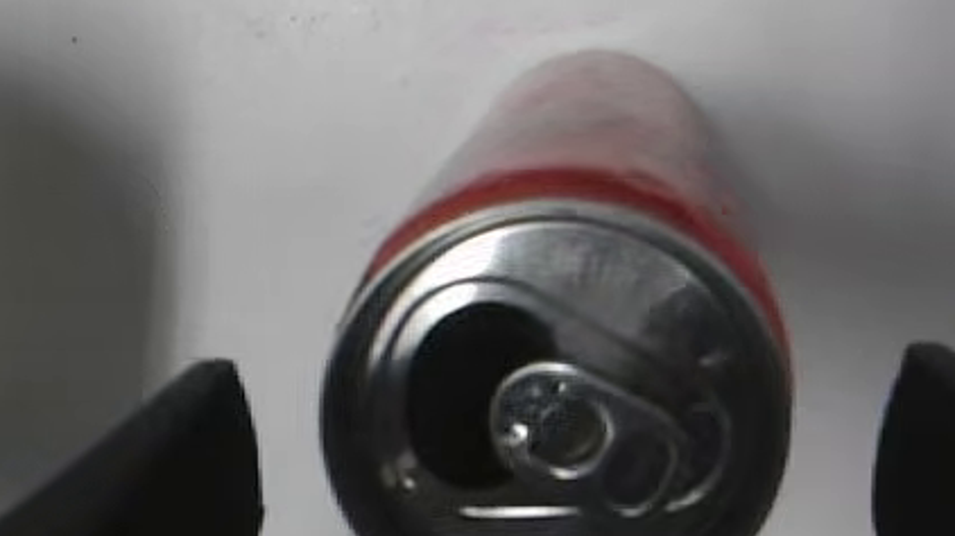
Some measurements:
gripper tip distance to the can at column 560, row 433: 6 mm
